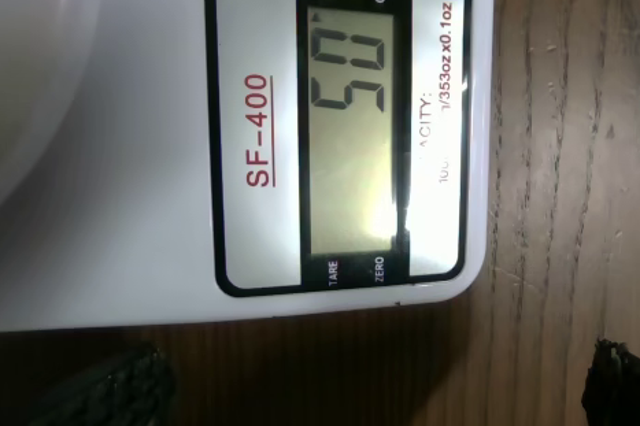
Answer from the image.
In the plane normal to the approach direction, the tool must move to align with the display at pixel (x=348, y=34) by 0.6 centimetres to the left and 6.5 centimetres up.
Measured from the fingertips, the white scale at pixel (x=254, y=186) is 4.7 centimetres away.
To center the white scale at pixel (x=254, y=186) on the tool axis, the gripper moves 2.6 centimetres to the left and 3.7 centimetres up.
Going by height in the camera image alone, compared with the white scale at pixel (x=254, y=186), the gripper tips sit lower.
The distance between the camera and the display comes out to 9.3 centimetres.
